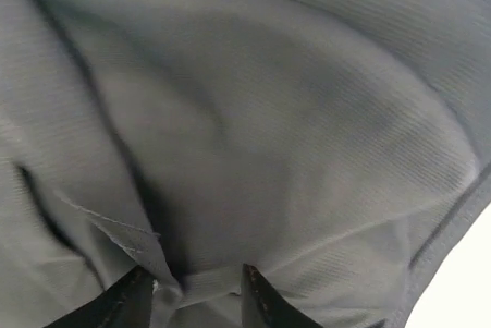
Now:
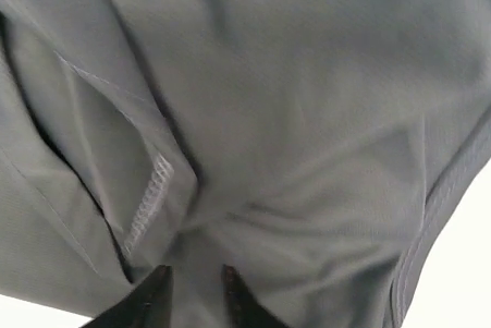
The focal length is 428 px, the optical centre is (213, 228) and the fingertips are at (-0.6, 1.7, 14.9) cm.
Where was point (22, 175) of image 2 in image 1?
[29, 264]
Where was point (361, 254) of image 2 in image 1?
[352, 321]
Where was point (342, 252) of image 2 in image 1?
[332, 321]
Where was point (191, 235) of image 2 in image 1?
[190, 308]
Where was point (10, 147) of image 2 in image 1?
[21, 245]
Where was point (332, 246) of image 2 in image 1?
[325, 315]
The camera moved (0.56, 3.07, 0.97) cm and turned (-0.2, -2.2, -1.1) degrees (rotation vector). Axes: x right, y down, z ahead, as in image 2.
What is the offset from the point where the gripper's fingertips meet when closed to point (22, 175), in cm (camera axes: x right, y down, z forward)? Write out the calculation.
Same point in image 1: (29, 264)
Lens distortion: small
With the camera's turn undone = (29, 264) rotated by (0.2, 2.2, 1.1) degrees = (48, 259)
Shift in y = 259 - 175 = 84 px
Pixels from centre = 259 - 228 = 31 px
Depth = (focal length × move down - pixels from centre × move ahead) / shift = (428 × 3.07 - 31 × 0.97) / 84 = (1313.96 - 30.07) / 84 = 1283.89 / 84 = 15.3 cm
Right of the camera = (x - centre x) × depth / focal length = (22 - 213) × 15.3 / 428 = -6.8 cm
Down from the camera = (y - centre y) × depth / focal length = (175 - 228) × 15.3 / 428 = -1.9 cm
Offset = (right, down, depth) - fingertips = (-6.8, -1.9, 15.3) - (-0.6, 1.7, 14.9) = (-6.2, -3.6, 0.4) cm
Between the fingers? no
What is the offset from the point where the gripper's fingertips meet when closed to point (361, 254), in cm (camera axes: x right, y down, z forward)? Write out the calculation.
Same point in image 1: (352, 321)
Lens distortion: small
With the camera's turn undone = (352, 321) rotated by (0.2, 2.2, 1.1) degrees = (368, 324)
Shift in y = 324 - 254 = 70 px
Pixels from centre = 324 - 228 = 96 px
Depth = (focal length × move down - pixels from centre × move ahead) / shift = (428 × 3.07 - 96 × 0.97) / 70 = (1313.96 - 93.12) / 70 = 1220.84 / 70 = 17.4 cm
Right of the camera = (x - centre x) × depth / focal length = (361 - 213) × 17.4 / 428 = 6.0 cm
Down from the camera = (y - centre y) × depth / focal length = (254 - 228) × 17.4 / 428 = 1.1 cm
Offset = (right, down, depth) - fingertips = (6.0, 1.1, 17.4) - (-0.6, 1.7, 14.9) = (6.6, -0.6, 2.5) cm
Between the fingers? no
